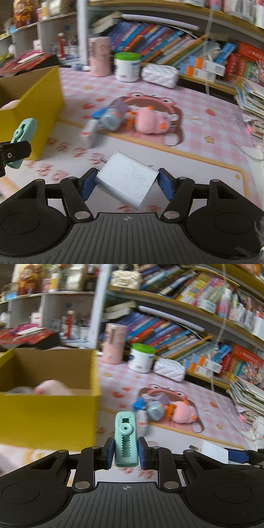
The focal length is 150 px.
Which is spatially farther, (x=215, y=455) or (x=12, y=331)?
(x=12, y=331)

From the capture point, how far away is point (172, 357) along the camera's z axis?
70.2cm

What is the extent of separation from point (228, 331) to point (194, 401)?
1.498ft

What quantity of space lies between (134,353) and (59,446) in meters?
0.446

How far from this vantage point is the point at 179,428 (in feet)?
1.186

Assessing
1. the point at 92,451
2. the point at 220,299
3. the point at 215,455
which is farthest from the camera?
the point at 220,299

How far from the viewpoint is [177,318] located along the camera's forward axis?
601 millimetres

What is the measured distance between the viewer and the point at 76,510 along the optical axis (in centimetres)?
4.1

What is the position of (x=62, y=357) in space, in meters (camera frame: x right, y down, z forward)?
(-0.176, -0.100, 0.349)

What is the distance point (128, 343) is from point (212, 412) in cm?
50.2

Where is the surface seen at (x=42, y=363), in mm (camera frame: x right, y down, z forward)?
(-233, -89, 341)

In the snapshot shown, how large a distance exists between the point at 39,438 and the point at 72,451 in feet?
0.209

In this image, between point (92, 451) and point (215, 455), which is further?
point (215, 455)

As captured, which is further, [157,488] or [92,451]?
[92,451]

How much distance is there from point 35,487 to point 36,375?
1.267ft

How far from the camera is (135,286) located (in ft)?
1.728

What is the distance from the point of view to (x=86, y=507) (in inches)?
1.68

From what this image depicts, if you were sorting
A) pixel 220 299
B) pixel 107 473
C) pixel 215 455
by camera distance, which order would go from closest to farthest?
pixel 215 455 → pixel 107 473 → pixel 220 299

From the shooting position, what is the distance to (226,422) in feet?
1.430

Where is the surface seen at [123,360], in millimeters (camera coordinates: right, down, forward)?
(-38, -163, 683)

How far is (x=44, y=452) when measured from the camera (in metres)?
0.222

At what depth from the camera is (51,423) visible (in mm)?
196

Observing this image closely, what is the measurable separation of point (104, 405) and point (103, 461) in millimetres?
288
